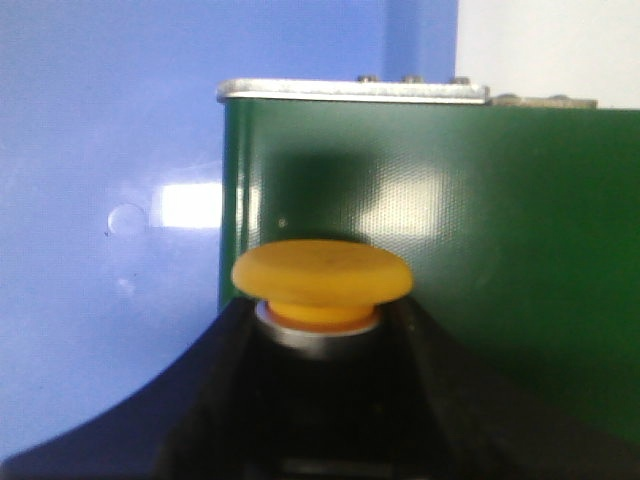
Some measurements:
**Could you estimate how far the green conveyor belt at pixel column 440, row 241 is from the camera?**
150mm

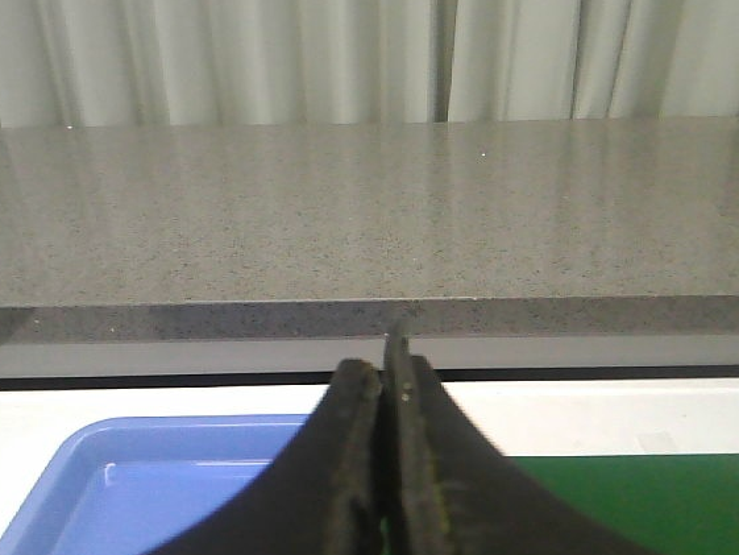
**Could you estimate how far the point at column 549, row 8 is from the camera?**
1080mm

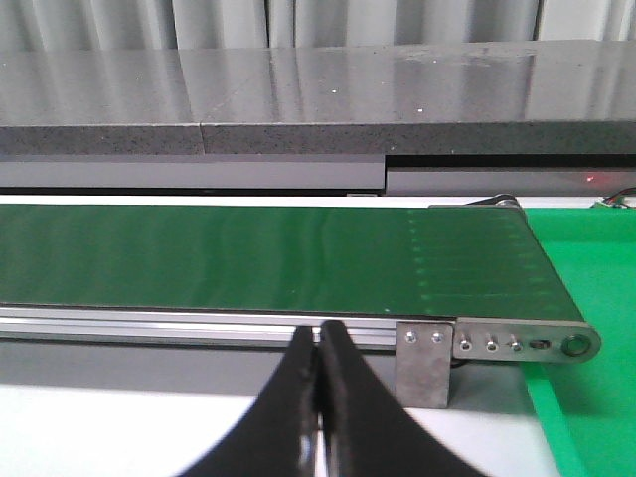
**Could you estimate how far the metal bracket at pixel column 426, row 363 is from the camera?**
305mm

